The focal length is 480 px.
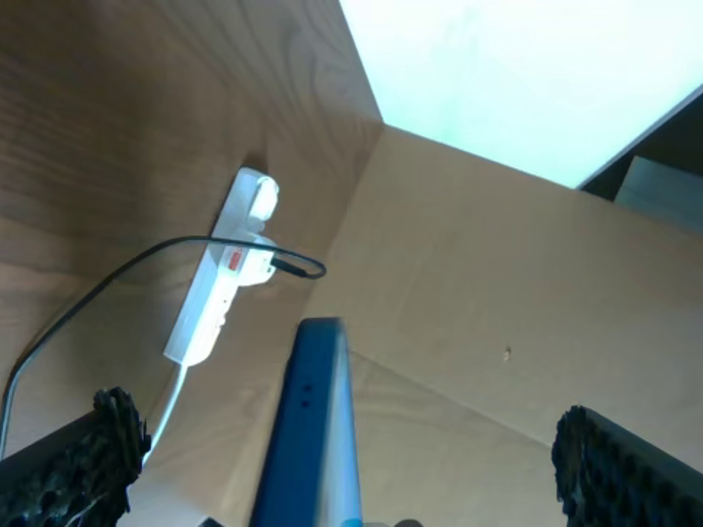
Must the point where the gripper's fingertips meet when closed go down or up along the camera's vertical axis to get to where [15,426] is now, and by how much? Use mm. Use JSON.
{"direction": "down", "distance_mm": 78}

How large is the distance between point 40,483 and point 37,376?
31.1 cm

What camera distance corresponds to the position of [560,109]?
548 millimetres

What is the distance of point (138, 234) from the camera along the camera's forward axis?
36.3cm

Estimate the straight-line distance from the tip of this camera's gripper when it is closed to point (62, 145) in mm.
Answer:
257

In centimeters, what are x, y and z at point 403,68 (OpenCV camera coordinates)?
(6.8, -25.5, 62.0)

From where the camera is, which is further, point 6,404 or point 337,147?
point 337,147

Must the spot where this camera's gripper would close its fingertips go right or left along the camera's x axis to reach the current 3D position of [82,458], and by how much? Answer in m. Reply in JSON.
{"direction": "left", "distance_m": 0.043}

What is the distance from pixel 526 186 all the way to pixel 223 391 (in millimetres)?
580

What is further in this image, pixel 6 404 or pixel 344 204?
pixel 344 204

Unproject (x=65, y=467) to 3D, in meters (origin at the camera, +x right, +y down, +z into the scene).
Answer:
(-0.044, 0.031, 0.072)

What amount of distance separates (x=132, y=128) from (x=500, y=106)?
18.05 inches

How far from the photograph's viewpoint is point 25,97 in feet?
0.77

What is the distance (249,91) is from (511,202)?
52.3cm

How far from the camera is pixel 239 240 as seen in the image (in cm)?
44.0

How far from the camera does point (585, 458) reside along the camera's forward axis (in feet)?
0.28

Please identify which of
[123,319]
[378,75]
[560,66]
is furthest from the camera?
[378,75]

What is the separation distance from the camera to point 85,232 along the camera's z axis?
12.23 inches

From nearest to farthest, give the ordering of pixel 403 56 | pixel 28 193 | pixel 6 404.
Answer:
pixel 28 193, pixel 6 404, pixel 403 56

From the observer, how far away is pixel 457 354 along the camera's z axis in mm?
799

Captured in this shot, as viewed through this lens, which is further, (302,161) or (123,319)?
(302,161)

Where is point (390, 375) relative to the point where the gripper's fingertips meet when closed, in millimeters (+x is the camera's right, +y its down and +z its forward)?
(67, 158, 723)

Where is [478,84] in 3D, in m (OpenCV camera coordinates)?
(0.153, -0.217, 0.574)

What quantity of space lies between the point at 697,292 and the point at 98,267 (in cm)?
80.5

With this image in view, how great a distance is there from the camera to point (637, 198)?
0.80 meters

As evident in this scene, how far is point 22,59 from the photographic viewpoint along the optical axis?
0.23 metres

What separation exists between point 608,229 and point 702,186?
0.17 meters
